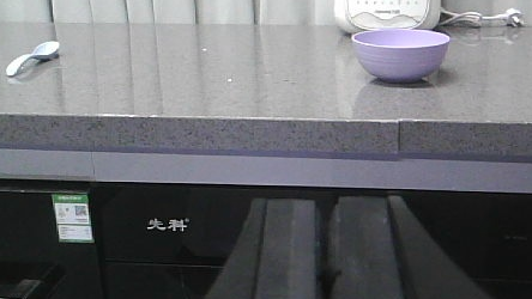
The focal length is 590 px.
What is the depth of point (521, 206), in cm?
68.3
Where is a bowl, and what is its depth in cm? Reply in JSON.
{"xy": [399, 55], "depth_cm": 76.2}
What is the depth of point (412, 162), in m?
0.677
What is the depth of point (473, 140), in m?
0.657
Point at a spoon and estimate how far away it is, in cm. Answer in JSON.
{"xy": [44, 52], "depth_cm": 96.6}
